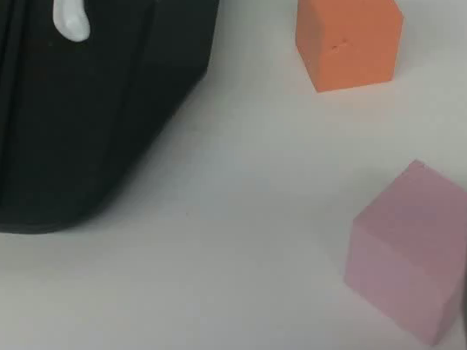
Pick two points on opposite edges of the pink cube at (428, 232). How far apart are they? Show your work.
Actual size ≈ 4.8 cm
Endpoints: (379, 309), (458, 186)
Size in the image = √((458 - 379)² + (309 - 186)²) = 146 px
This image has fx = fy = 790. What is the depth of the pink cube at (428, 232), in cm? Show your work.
Distance = focal length · actual size / size in the image = 790 · 4.8 / 146 = 26.0 cm
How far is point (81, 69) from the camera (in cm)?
34.0
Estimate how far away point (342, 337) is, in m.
0.255
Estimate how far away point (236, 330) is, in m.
0.257
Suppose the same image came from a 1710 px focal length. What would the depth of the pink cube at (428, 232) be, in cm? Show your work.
Distance = focal length · actual size / size in the image = 1710 · 4.8 / 146 = 56.2 cm
